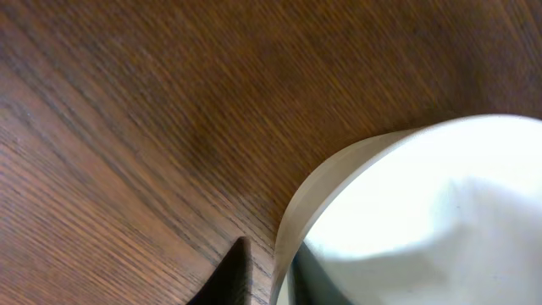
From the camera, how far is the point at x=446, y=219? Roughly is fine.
Roughly 13 cm from the viewpoint.
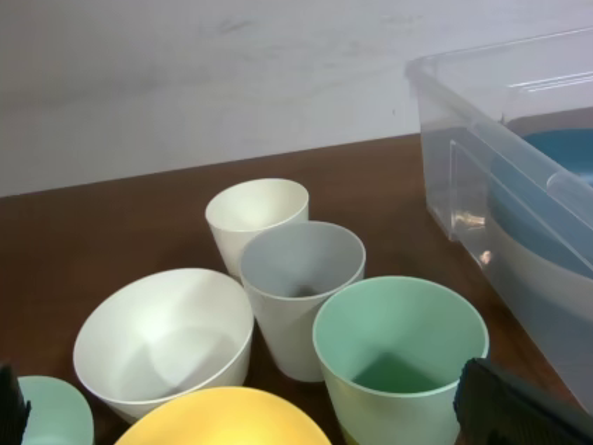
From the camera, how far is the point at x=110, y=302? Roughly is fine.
Roughly 33 cm from the viewpoint.
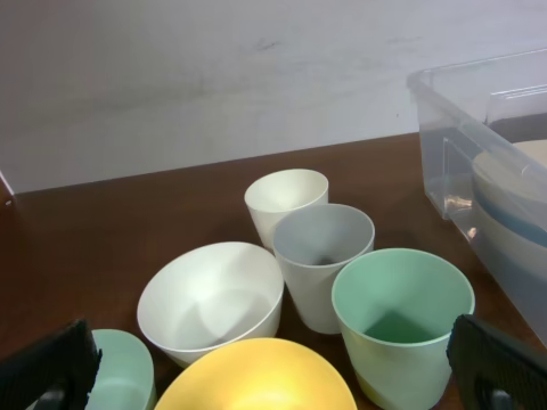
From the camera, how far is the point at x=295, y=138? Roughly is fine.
Roughly 61 cm from the viewpoint.
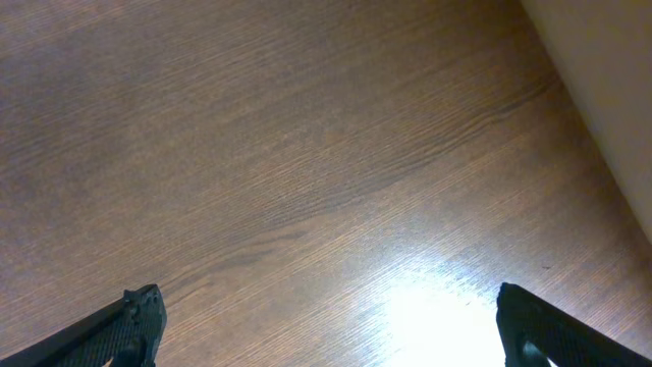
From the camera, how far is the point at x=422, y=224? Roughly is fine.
Roughly 35 cm from the viewpoint.
